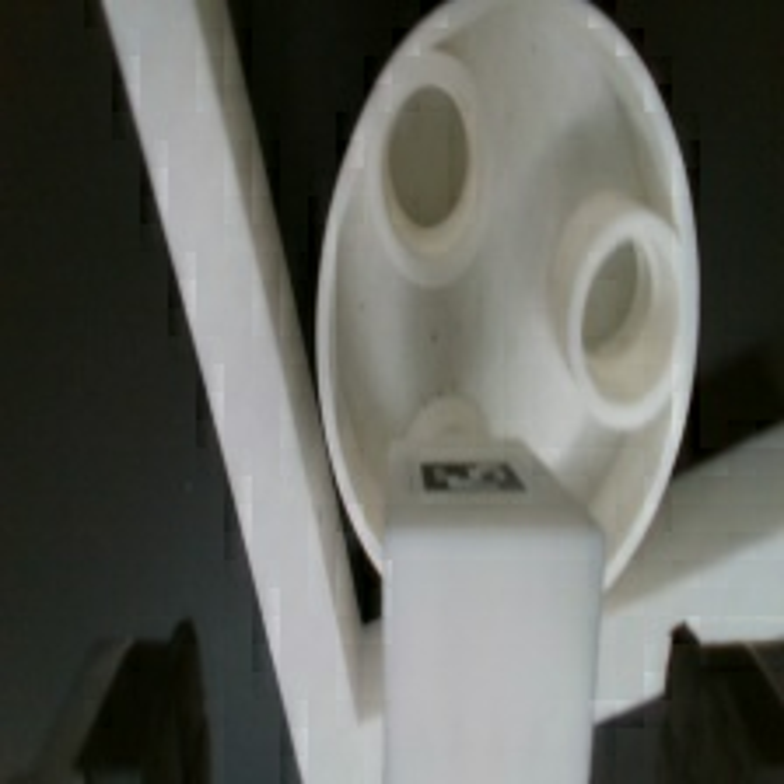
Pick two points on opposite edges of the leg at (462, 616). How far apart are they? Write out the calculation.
True span: about 3.4 cm
Endpoints: (386, 616), (596, 616)
Apparent span = 596 - 386 = 210 px
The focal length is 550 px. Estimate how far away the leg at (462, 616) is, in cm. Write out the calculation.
Distance = focal length * true span / apparent span = 550 * 3.4 / 210 = 8.9 cm
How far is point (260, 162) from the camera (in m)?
0.162
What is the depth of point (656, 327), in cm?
15.8
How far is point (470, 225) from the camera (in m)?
0.147
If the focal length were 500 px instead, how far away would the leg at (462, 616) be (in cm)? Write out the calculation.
Distance = focal length * true span / apparent span = 500 * 3.4 / 210 = 8.1 cm
